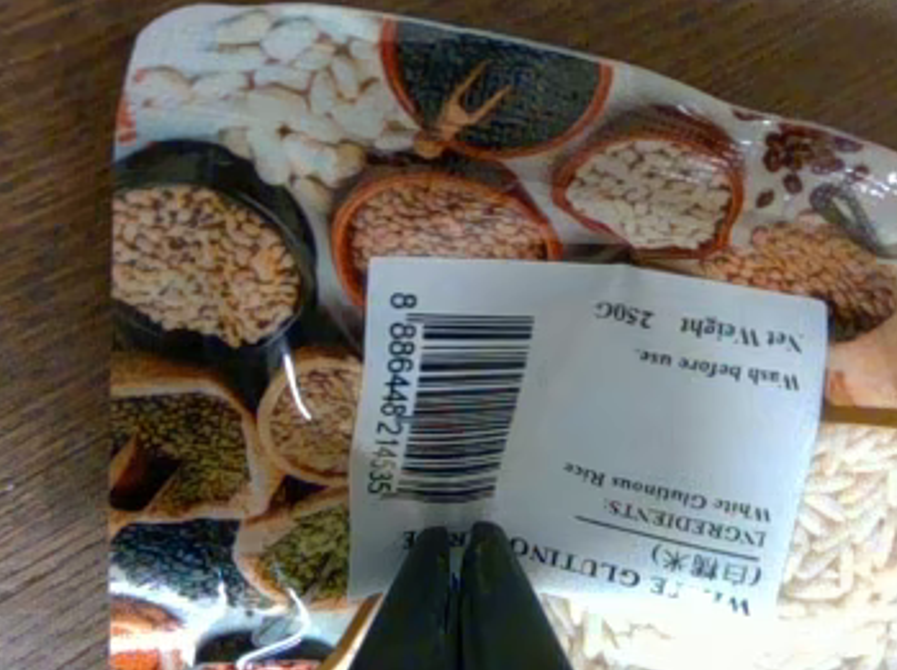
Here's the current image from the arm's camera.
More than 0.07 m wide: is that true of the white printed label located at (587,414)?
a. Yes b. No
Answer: b. No
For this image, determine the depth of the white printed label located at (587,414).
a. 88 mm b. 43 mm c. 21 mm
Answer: a. 88 mm
